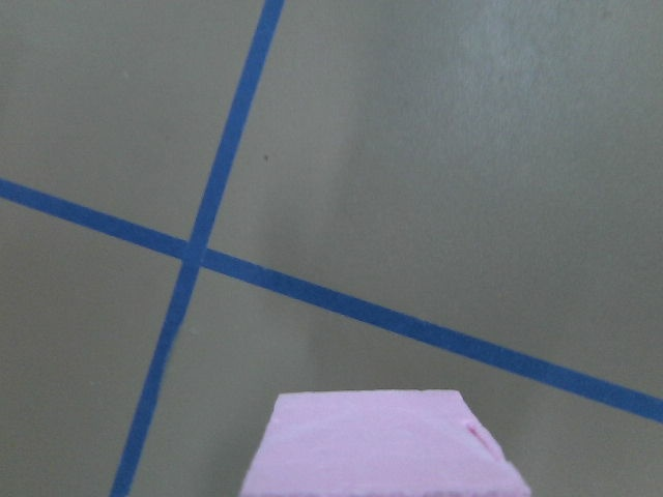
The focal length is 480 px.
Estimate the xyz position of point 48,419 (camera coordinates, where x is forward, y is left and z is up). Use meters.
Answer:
(0.228, 0.136, -0.083)

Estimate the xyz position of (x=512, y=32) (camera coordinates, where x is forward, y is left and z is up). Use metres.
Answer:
(0.215, -0.082, 0.097)

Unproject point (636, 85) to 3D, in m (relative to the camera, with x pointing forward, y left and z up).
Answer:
(0.208, -0.133, 0.071)

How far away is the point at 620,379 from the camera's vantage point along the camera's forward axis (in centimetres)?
20.8

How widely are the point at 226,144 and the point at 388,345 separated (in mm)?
120

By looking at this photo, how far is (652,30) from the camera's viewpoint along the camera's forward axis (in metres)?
0.207

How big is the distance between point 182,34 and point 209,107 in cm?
3.7

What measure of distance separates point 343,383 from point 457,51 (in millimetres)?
160

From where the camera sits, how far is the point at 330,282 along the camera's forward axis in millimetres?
219

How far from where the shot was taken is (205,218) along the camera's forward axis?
0.741 feet

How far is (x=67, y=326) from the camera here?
0.228 meters

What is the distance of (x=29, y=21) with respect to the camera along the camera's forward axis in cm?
23.3

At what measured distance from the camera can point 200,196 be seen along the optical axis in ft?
0.739

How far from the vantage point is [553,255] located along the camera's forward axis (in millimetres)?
211

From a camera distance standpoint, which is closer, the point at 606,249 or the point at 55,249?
the point at 606,249

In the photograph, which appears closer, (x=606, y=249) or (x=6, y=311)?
(x=606, y=249)

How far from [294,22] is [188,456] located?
0.207 m

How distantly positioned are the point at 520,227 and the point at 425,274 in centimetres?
4.7

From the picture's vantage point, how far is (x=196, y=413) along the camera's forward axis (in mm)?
221

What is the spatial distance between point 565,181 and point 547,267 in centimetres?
3.9
